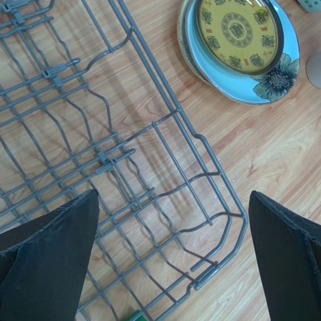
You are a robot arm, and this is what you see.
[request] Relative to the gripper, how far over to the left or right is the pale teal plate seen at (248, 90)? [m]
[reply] 0.106m right, approximately.
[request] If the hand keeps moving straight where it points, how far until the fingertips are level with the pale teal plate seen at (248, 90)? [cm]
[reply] Approx. 27.7cm.
